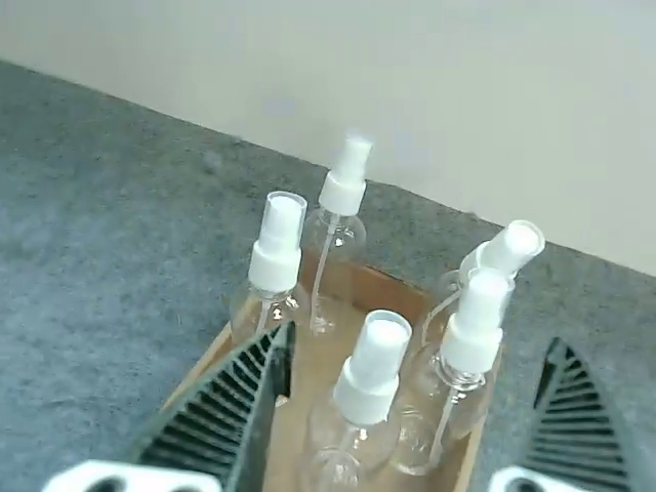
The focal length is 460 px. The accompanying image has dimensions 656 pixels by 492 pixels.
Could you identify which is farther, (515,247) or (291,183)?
(291,183)

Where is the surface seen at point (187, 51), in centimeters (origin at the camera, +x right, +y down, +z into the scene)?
(-14.1, -18.0, 42.9)

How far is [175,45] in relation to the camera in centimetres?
42.9

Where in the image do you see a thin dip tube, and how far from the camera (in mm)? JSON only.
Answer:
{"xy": [320, 271], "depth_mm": 284}

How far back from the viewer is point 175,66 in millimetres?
442

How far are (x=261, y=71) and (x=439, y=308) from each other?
0.892 ft

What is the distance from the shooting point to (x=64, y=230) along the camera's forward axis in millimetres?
358

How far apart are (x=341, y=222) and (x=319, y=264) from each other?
0.04 meters

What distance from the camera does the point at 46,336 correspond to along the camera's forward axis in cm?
29.8

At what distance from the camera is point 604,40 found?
0.32 m

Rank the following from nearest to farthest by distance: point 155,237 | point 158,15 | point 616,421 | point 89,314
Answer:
point 616,421 → point 89,314 → point 155,237 → point 158,15

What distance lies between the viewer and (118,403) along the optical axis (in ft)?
0.91

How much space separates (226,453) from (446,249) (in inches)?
13.22

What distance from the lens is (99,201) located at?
38.2 cm

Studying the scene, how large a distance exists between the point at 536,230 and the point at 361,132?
245 mm

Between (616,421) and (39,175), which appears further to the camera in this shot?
(39,175)

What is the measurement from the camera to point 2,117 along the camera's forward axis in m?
0.44

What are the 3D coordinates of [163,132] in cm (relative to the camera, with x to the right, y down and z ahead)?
(-17.2, -11.1, 45.3)
